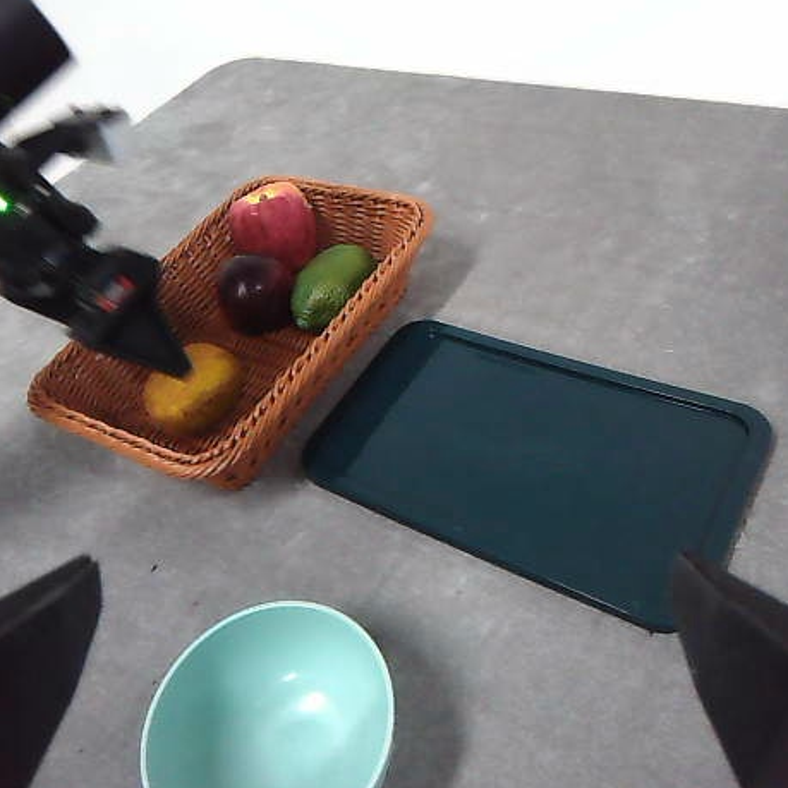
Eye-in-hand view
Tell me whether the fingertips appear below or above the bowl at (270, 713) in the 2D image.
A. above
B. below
A.
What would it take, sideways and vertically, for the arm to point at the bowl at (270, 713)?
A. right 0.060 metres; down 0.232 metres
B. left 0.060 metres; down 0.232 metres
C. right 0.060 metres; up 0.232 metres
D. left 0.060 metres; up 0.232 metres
B.
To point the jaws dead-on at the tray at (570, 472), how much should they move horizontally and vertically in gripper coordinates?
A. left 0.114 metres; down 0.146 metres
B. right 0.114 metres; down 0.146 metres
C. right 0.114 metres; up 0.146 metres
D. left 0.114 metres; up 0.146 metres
B.
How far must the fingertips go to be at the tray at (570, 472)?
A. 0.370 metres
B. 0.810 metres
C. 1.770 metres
A.
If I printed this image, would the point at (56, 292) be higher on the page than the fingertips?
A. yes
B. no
A.
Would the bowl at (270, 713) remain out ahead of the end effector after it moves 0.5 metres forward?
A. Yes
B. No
B.
